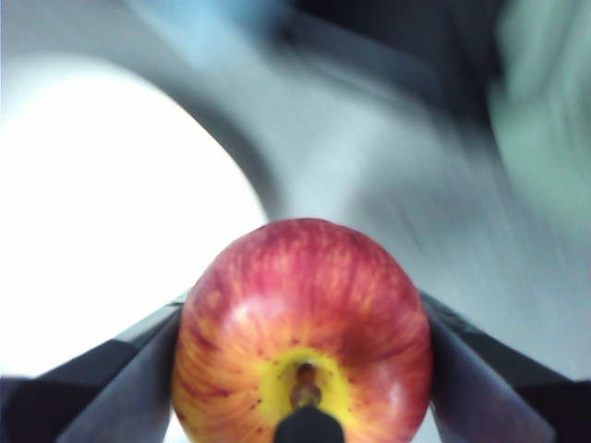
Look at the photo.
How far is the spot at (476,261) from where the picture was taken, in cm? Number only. 22.7
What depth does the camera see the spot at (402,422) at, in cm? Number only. 9.6
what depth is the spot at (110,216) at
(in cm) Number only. 24.5
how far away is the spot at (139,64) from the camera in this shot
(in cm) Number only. 25.0
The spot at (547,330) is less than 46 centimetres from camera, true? yes
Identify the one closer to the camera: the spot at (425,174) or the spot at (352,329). spot at (352,329)
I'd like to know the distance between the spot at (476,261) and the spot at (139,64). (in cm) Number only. 22.5
